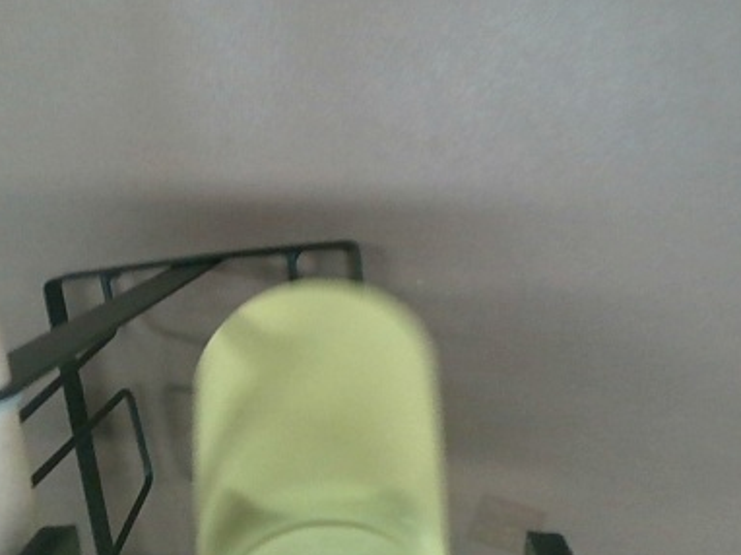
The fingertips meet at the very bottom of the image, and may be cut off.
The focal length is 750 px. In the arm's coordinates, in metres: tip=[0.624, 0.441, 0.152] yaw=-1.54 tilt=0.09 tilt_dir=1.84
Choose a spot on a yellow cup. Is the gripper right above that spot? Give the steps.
Yellow cup: at (319, 486)
Where the gripper would land: (310, 548)
Gap right in the image ≈ 0.001 m
Gap up in the image ≈ 0.013 m
Image right, in the arm's axes = (cos(yaw), sin(yaw)) = (cos(-1.54), sin(-1.54)) = (0.031, -1.000)
Image up, in the arm's axes = (-sin(yaw), cos(yaw)) = (1.000, 0.031)
Move = gap right × image right + gap up × image up = 0.001 × (0.031, -1.000) + 0.013 × (1.000, 0.031) = (0.013, -0.001) m
Goal = tip + move = (0.624, 0.441) + (0.013, -0.001) = (0.637, 0.440) m
Length of the move = √(0.013² + (-0.001)²) = 0.013 m
Lined up (within 0.02 m)? 0.013 < 0.02, so yes
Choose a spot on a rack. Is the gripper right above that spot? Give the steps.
Rack: at (80, 424)
Where the gripper would land: (310, 548)
Gap right in the image ≈ -0.122 m
Gap up in the image ≈ -0.024 m, after correcting for the viewing angle (in raw pixels, the point is above the landing spot)
Image right, in the arm's axes = (cos(yaw), sin(yaw)) = (cos(-1.54), sin(-1.54)) = (0.031, -1.000)
Image up, in the arm's axes = (-sin(yaw), cos(yaw)) = (1.000, 0.031)
Move = gap right × image right + gap up × image up = -0.122 × (0.031, -1.000) + (-0.024) × (1.000, 0.031) = (-0.028, 0.121) m
Goal = tip + move = (0.624, 0.441) + (-0.028, 0.121) = (0.596, 0.562) m
Length of the move = √((-0.028)² + 0.121²) = 0.124 m
Lined up (within 0.02 m)? 0.124 ≥ 0.02, so no
